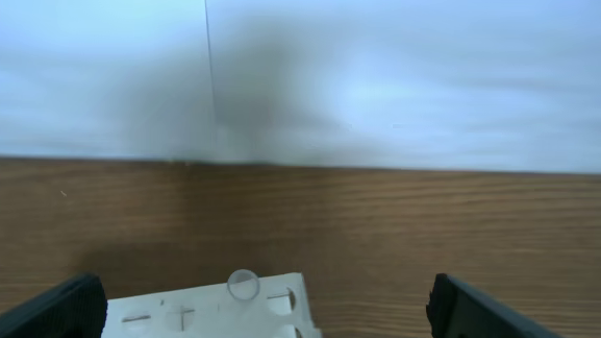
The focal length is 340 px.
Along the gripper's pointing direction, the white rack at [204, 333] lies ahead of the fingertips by 2.3 in.
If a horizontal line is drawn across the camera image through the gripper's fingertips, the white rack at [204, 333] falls below it.
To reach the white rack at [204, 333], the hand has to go left.
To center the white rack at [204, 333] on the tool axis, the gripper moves 1.4 in left and 3.5 in down.
